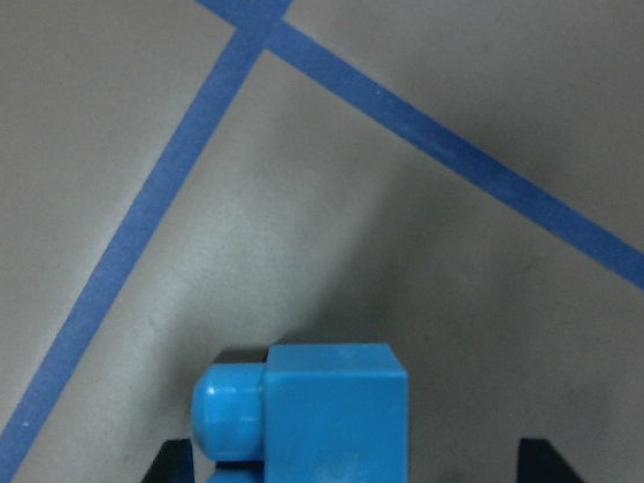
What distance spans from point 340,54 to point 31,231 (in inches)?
4.26

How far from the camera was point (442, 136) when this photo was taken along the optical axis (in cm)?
16.5

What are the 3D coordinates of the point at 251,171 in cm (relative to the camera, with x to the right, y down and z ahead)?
(-2.2, -2.1, 16.3)

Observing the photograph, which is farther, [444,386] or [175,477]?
[444,386]

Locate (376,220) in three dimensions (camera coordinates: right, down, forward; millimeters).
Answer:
(17, -7, 166)

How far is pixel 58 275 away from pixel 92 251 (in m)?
0.013

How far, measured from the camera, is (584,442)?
6.81 inches

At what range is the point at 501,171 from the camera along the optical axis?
0.547ft

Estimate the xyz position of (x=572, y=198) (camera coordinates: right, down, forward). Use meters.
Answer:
(0.078, -0.013, 0.168)

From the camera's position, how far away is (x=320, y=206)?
165 mm

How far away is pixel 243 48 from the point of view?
161 mm

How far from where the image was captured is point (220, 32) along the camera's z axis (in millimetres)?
161

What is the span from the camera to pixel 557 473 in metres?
0.124

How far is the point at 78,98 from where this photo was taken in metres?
0.160

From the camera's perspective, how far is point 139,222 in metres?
0.163

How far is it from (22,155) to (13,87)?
0.066ft

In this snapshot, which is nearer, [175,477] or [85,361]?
[175,477]

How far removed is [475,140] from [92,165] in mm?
117

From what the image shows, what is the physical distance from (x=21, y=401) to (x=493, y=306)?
15.1 centimetres

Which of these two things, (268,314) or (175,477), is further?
(268,314)

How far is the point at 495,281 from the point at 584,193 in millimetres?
39
